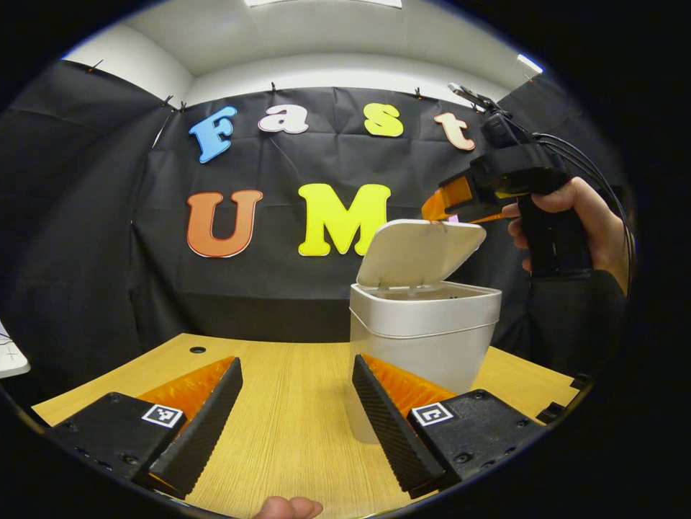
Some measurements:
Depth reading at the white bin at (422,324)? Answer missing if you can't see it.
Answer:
9.3 in
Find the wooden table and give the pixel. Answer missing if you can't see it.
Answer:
(289,432)
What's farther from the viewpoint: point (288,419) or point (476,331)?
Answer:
point (288,419)
